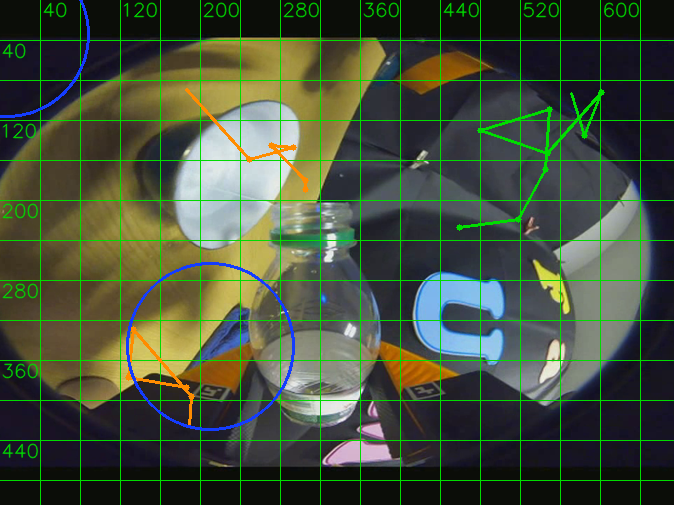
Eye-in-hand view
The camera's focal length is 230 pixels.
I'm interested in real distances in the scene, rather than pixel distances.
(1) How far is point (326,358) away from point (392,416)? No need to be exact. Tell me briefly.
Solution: Straight line: 0.04 m.
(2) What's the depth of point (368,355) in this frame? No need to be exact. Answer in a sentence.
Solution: The depth is 0.10 m.
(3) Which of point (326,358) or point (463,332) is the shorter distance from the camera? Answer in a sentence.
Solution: Point (326,358) sits closer.
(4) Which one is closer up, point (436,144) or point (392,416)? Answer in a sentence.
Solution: I'd say point (392,416).
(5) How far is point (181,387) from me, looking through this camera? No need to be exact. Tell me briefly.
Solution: Somewhere near 0.06 m.
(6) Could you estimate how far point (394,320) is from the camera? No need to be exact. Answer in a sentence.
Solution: It's 0.48 m away.
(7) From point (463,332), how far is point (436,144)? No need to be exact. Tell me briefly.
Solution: Roughly 0.65 m in a straight line.
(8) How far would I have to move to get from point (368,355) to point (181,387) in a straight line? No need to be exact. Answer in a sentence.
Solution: They're about 0.09 m apart.
